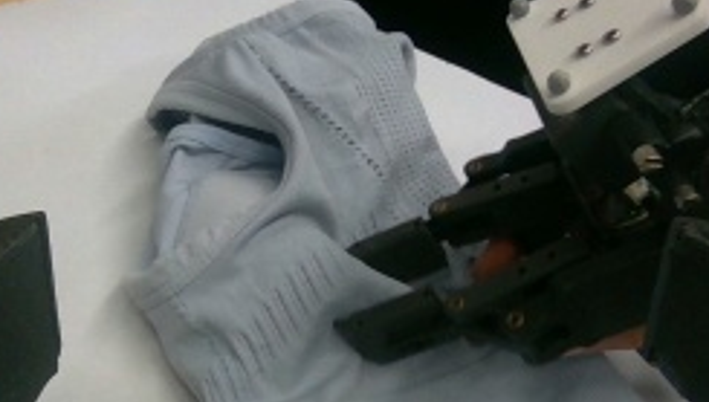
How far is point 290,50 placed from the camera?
295mm

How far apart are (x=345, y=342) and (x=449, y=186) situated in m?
0.11

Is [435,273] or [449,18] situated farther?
[449,18]

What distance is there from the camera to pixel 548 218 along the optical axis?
0.24 meters

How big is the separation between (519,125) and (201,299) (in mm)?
306

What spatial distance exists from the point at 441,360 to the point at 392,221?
71 millimetres

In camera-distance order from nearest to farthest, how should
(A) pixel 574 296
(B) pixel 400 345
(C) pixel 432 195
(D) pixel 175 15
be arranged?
(A) pixel 574 296
(B) pixel 400 345
(C) pixel 432 195
(D) pixel 175 15

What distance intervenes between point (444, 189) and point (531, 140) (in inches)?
2.55

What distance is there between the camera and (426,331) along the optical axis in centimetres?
21.8

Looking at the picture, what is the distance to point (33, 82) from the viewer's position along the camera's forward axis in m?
0.35

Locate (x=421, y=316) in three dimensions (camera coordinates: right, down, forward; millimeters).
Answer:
(22, 40, 216)

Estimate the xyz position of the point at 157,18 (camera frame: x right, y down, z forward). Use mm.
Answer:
(-143, -132, 446)

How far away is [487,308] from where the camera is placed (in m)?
0.20

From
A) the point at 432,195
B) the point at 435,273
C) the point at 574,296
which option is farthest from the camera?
the point at 432,195

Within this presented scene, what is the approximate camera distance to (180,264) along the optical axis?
22.6 centimetres

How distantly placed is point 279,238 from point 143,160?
122 millimetres

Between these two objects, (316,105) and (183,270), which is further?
(316,105)

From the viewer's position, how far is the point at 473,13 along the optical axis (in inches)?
33.38

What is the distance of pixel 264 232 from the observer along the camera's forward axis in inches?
9.38

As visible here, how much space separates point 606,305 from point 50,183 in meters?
0.24

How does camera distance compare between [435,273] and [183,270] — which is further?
[435,273]

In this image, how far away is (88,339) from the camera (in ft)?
0.75

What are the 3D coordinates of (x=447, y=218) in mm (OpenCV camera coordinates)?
(35, 7, 246)
